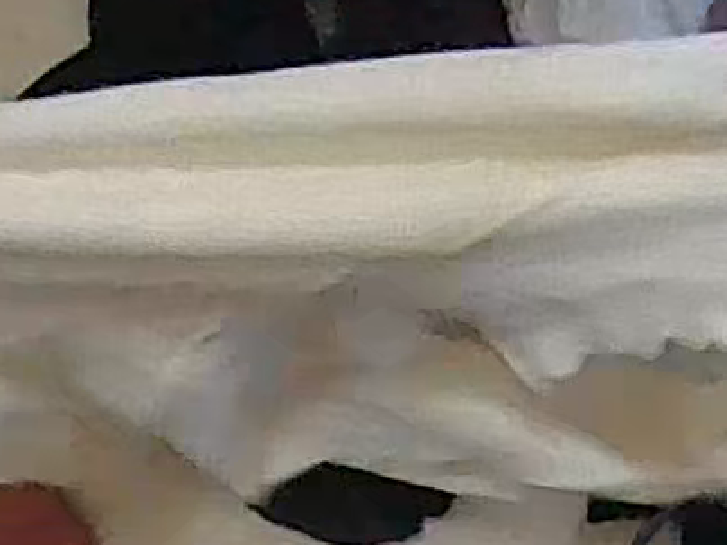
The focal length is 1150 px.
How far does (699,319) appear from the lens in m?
0.21

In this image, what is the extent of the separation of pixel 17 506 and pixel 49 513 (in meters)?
0.01

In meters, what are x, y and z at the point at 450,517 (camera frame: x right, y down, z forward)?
(0.035, 0.097, 0.451)

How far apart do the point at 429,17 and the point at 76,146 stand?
0.21 m

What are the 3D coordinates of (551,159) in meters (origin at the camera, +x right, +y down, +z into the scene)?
(0.032, -0.019, 0.193)

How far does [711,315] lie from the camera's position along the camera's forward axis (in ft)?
0.69

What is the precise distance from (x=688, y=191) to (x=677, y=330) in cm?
3.0

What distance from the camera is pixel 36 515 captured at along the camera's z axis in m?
0.46

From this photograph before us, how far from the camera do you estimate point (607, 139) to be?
19.1 centimetres

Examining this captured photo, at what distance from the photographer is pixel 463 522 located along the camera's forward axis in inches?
17.77

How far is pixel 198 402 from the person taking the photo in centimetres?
26.3

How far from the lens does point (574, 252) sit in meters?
0.20

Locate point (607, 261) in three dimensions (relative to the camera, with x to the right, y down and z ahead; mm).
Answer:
(44, -2, 205)

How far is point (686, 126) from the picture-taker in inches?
7.43

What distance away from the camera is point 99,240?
21.9 cm
